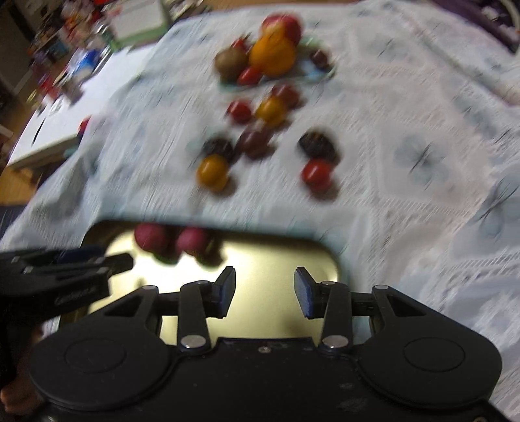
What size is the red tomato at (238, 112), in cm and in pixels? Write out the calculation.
Real span: about 3.0 cm
Edges: (232, 119), (248, 103)
Apparent span = sqrt((248 - 232)^2 + (119 - 103)^2) = 23 px
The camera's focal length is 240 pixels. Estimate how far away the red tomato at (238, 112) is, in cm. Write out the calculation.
Depth = focal length * real span / apparent span = 240 * 3.0 / 23 = 31.3 cm
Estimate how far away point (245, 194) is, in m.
0.27
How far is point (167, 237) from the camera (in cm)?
25.3
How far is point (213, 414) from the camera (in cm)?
3.4
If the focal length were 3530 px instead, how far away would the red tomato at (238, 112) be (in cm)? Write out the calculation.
Depth = focal length * real span / apparent span = 3530 * 3.0 / 23 = 460.4 cm
